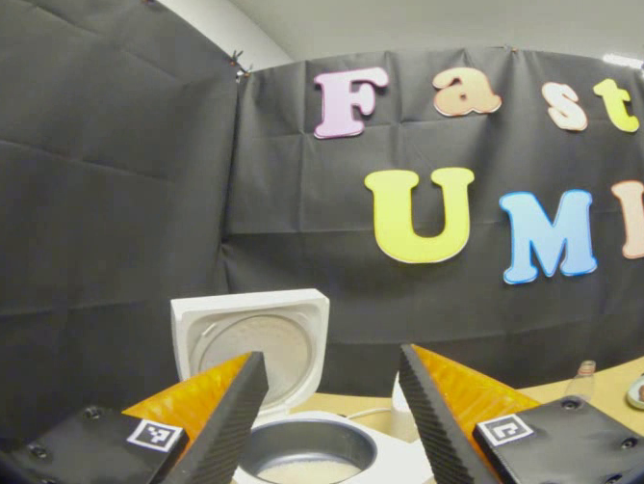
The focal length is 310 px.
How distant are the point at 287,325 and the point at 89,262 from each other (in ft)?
1.82

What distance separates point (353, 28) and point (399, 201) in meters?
2.34

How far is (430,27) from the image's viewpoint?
75.99 inches

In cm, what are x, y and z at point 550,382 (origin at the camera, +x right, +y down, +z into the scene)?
(77.7, 57.8, 74.3)

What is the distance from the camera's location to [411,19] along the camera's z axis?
6.176ft

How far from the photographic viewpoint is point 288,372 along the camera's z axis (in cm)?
49.7

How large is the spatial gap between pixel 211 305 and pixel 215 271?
0.77 meters

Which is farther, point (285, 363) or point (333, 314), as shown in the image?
point (333, 314)

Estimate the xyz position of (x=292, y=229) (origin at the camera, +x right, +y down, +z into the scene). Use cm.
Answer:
(-10.4, -4.7, 106.3)

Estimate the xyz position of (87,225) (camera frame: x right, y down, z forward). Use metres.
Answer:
(-0.592, -0.033, 0.609)

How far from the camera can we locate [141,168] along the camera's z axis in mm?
783

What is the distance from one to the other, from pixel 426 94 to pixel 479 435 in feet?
3.86

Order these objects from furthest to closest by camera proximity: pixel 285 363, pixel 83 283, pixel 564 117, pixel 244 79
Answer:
pixel 244 79, pixel 564 117, pixel 83 283, pixel 285 363

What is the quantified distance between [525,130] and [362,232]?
0.71 meters

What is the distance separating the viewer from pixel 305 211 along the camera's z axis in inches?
41.59

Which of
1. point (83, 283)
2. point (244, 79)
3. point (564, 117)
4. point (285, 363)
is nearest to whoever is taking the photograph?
point (285, 363)

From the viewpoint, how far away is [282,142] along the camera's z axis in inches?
44.69

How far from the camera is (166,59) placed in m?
0.80

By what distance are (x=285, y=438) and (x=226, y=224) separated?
0.90m

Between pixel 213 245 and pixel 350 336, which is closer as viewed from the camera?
pixel 350 336

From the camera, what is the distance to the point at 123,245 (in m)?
0.72

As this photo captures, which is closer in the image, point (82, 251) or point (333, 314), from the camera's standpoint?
point (82, 251)

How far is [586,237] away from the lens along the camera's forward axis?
0.76 meters
